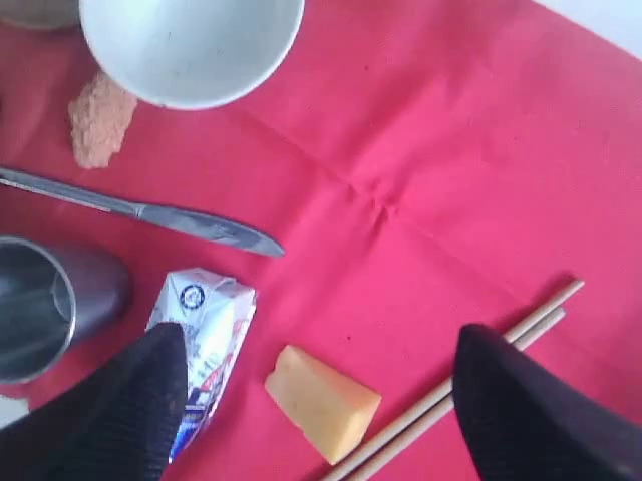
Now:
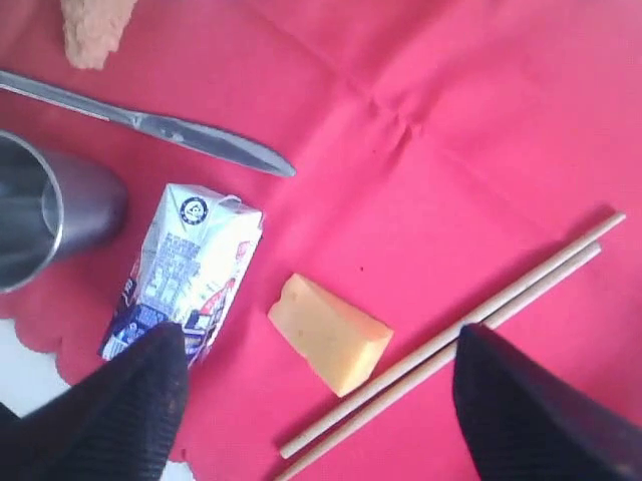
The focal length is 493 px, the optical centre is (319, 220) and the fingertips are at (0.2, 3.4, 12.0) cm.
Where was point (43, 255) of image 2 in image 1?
[61, 339]
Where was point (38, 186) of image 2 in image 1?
[48, 280]
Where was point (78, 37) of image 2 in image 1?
[85, 142]
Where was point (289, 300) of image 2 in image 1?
[283, 370]
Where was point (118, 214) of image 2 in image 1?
[124, 297]
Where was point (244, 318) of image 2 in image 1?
[241, 389]
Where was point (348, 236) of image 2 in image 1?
[335, 308]
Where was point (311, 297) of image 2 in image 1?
[303, 367]
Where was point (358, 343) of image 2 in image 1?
[348, 410]
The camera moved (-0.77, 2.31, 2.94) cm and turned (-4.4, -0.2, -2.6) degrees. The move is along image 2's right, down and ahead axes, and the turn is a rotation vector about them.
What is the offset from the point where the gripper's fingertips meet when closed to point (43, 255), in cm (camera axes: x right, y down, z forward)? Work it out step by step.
In image 1: (61, 339)
Lens distortion: small
Corrected for the turn = (61, 339) rotated by (4.4, 0.2, 2.6) degrees = (63, 288)
Shift in y = 288 - 255 = 33 px
Pixels from centre = 288 - 220 = 68 px
Depth = (focal length * move down - pixels from centre * move ahead) / shift = (493 * 2.31 - 68 * 2.94) / 33 = (1138.83 - 199.92) / 33 = 938.91 / 33 = 28.5 cm
Right of the camera ~ -15.7 cm
Down from the camera ~ 2.0 cm
From the fingertips = (right, down, depth) - fingertips = (-15.7, 2.0, 28.5) - (0.2, 3.4, 12.0) = (-15.9, -1.4, 16.5) cm
Would closing now pinch that exact spot? no
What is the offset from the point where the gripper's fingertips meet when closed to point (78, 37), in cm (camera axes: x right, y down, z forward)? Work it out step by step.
In image 1: (85, 142)
Lens distortion: small
Corrected for the turn = (85, 142) rotated by (4.4, 0.2, 2.6) degrees = (88, 92)
Shift in y = 92 - 37 = 55 px
Pixels from centre = 92 - 220 = -128 px
Depth = (focal length * move down - pixels from centre * move ahead) / shift = (493 * 2.31 - (-128) * 2.94) / 55 = (1138.83 - (-376.32)) / 55 = 1515.15 / 55 = 27.5 cm
Right of the camera ~ -13.3 cm
Down from the camera ~ -10.1 cm
From the fingertips = (right, down, depth) - fingertips = (-13.3, -10.1, 27.5) - (0.2, 3.4, 12.0) = (-13.5, -13.5, 15.5) cm
Would closing now pinch that exact spot? no
